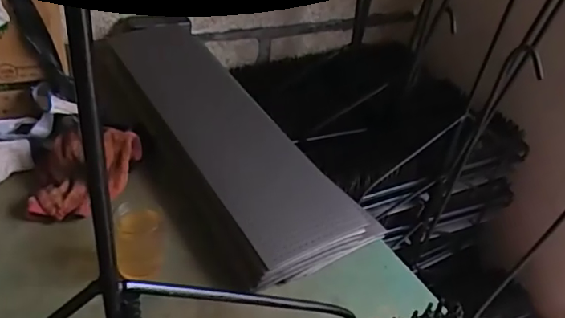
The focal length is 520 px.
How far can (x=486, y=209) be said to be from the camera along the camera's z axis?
1.265 meters

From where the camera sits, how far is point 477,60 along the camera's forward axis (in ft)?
3.112

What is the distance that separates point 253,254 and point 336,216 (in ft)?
0.404

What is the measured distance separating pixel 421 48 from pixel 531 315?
32.55 inches

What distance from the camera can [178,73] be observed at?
0.881 m

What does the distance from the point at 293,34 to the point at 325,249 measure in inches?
34.36

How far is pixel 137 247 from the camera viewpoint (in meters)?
0.613

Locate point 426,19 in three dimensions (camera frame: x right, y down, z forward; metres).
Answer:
(0.283, -0.273, 1.018)

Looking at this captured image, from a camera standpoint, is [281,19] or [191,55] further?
[281,19]

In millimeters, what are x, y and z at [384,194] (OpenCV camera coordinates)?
(206, 73, 1055)

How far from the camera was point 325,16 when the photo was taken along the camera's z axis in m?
1.392

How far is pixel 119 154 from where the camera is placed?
0.730m

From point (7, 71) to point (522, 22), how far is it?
80.2 centimetres

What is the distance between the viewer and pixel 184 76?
88.3cm

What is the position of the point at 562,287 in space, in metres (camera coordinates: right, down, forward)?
(0.721, 0.330, 1.337)

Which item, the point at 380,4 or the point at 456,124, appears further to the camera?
the point at 380,4

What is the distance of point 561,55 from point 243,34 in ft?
2.452

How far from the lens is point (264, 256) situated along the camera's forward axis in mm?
601

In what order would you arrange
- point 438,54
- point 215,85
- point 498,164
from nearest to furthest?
point 215,85
point 438,54
point 498,164

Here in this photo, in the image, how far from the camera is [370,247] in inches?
27.09

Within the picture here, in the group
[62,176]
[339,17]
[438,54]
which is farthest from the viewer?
[339,17]

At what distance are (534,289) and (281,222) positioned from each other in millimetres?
1021
